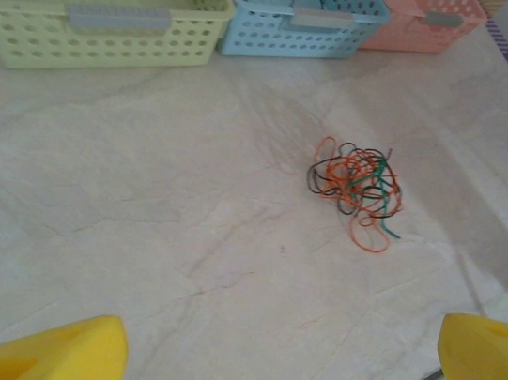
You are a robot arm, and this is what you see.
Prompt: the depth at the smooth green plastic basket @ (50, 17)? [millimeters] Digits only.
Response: 279

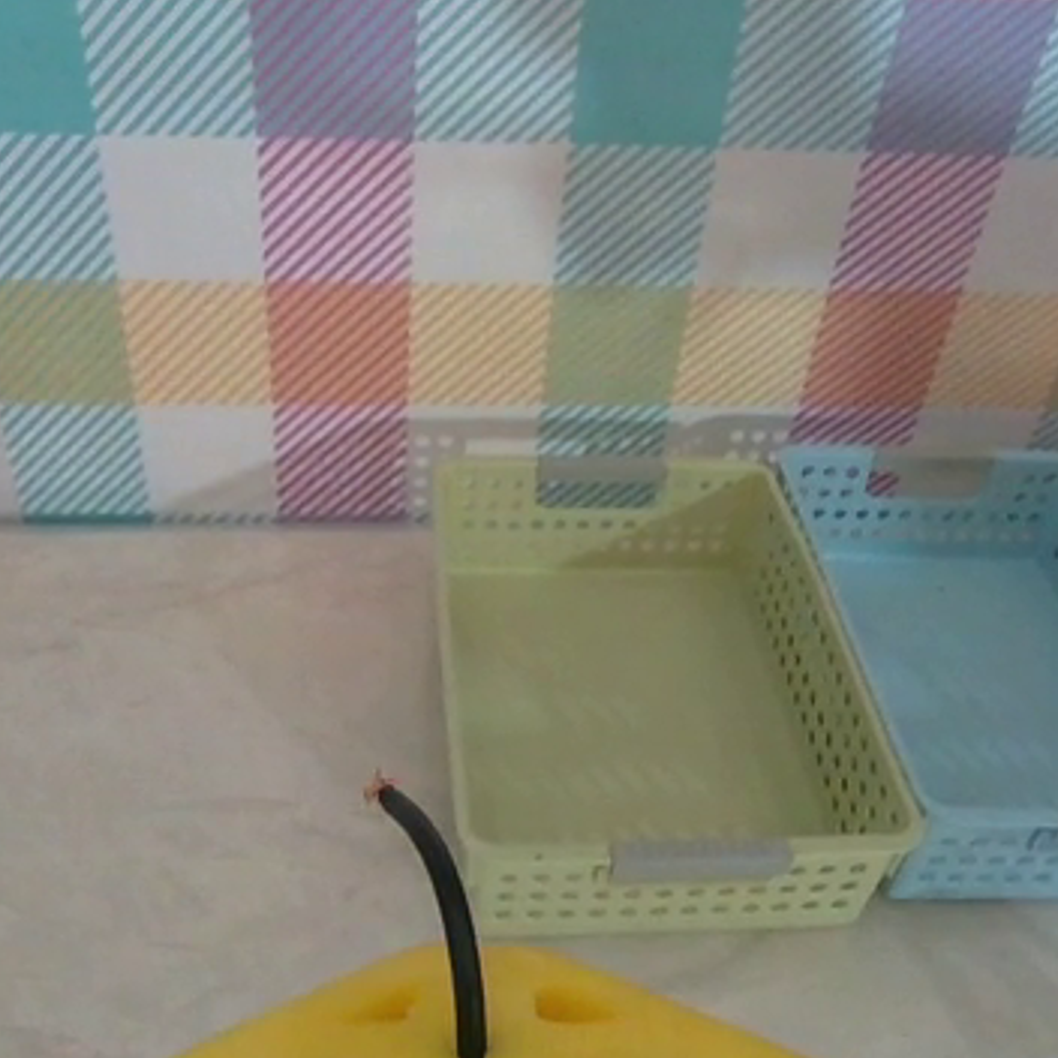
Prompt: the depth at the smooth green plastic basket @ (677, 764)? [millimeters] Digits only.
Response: 647

